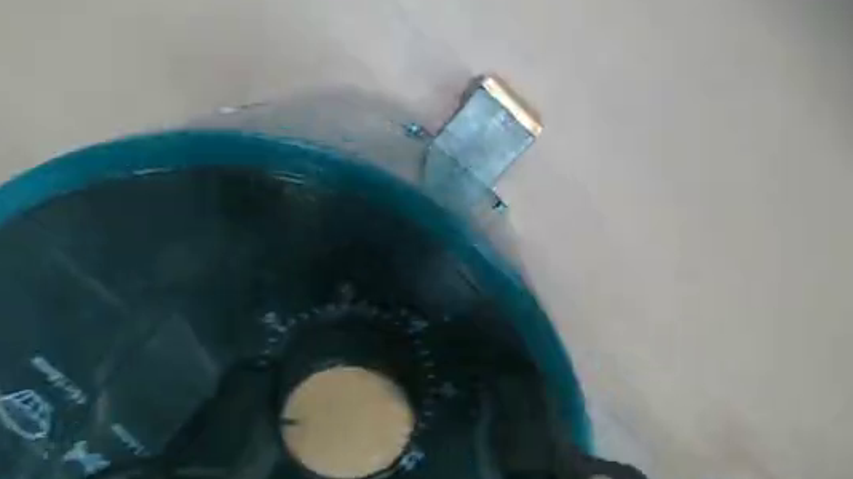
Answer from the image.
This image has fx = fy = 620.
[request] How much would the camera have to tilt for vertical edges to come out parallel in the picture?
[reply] 77 deg.
